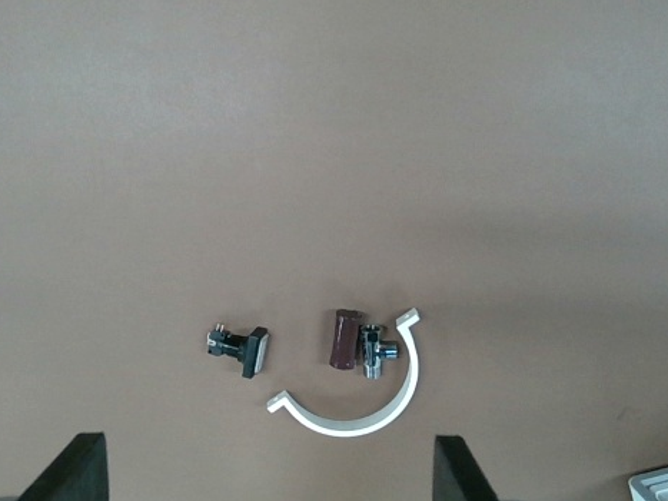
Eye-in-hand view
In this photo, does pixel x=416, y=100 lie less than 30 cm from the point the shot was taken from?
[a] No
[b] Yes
[a]
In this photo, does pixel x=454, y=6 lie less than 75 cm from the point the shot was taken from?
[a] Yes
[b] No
[a]
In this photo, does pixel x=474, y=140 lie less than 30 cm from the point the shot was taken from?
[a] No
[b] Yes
[a]
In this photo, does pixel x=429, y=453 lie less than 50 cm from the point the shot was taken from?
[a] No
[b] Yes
[a]
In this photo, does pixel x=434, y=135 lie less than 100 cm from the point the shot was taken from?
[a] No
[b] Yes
[b]
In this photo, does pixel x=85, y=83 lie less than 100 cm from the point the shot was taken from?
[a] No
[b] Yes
[b]
